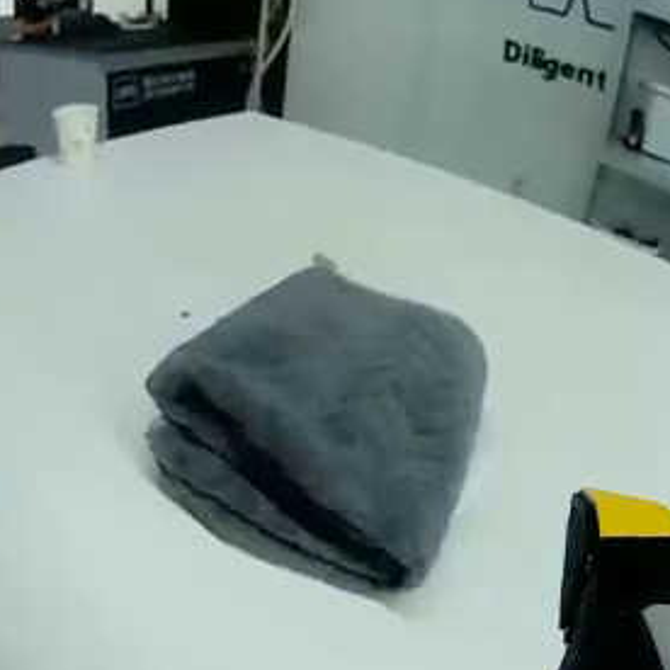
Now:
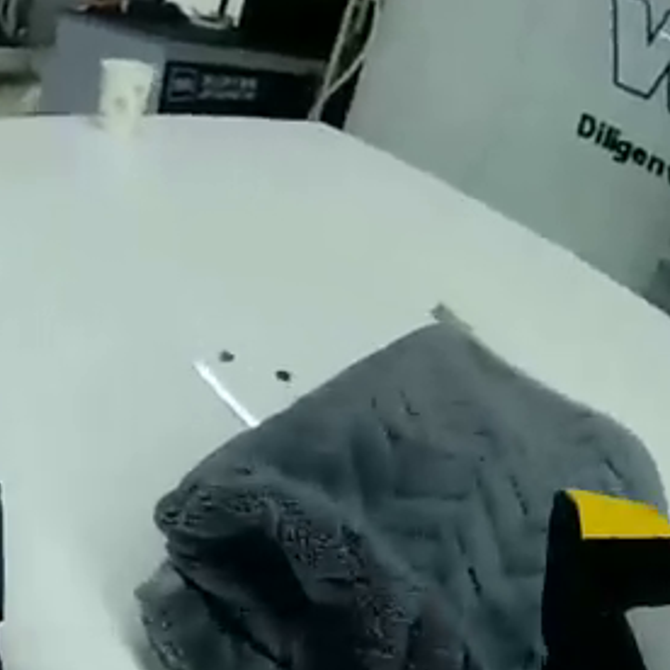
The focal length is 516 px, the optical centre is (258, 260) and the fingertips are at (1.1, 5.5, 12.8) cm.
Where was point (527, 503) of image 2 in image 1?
[354, 359]
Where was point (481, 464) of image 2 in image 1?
[326, 341]
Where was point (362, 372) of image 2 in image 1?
[255, 303]
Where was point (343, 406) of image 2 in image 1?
[241, 321]
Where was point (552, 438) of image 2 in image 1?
[379, 323]
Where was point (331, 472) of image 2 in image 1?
[233, 354]
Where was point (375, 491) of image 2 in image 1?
[258, 362]
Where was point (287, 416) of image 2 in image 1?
[210, 331]
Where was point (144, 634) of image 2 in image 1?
[151, 456]
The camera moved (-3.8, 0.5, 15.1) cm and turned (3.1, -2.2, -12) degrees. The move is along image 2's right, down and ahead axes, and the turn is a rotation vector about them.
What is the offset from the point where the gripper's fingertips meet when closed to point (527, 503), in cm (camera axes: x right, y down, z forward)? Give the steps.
Match in image 1: (354, 359)
Lens distortion: too large to triangulate
Estimated depth ≈ 14.6 cm
Right of the camera ≈ 9.3 cm
Down from the camera ≈ 8.4 cm
Offset = (right, down, depth) − fingertips = (9.3, 8.4, 14.6) − (1.1, 5.5, 12.8) = (8.2, 2.9, 1.8) cm
Between the fingers? no
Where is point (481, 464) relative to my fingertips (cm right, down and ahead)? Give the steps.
Match in image 1: (326, 341)
Lens distortion: too large to triangulate
Estimated depth ≈ 15.9 cm
Right of the camera ≈ 7.9 cm
Down from the camera ≈ 7.2 cm
Offset = (right, down, depth) − fingertips = (7.9, 7.2, 15.9) − (1.1, 5.5, 12.8) = (6.8, 1.7, 3.1) cm
Between the fingers? no
